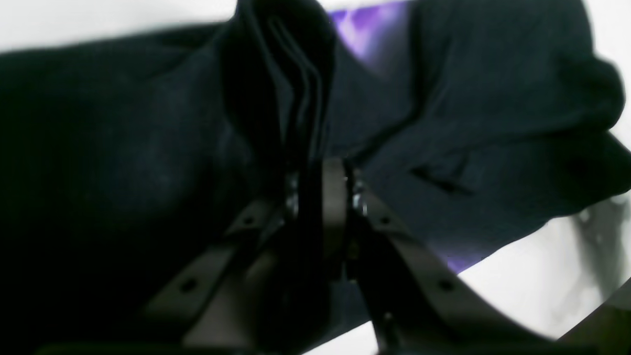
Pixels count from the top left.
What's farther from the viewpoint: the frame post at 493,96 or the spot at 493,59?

not found

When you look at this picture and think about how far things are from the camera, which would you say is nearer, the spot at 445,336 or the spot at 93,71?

spot at 445,336

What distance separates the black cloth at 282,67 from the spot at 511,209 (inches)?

7.0

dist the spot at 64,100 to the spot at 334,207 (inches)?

4.5

